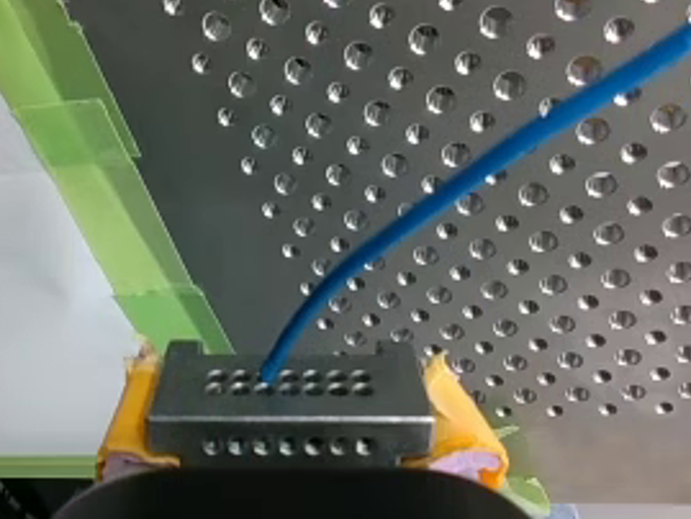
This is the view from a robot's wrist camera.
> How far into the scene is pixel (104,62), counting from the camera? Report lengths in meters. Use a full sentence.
From the lens, pixel (104,62) is about 0.253 m away.
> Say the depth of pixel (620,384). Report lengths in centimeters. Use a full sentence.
The distance from the camera to pixel (620,384) is 30.8 cm.
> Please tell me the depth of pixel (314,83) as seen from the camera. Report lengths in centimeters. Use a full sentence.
In this image, the depth of pixel (314,83) is roughly 24.4 cm.
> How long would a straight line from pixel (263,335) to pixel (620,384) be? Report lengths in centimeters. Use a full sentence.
The actual distance between pixel (263,335) and pixel (620,384) is close to 14.3 cm.
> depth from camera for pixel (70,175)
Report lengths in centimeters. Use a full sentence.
The depth of pixel (70,175) is 29.1 cm.
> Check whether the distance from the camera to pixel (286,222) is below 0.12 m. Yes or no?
no
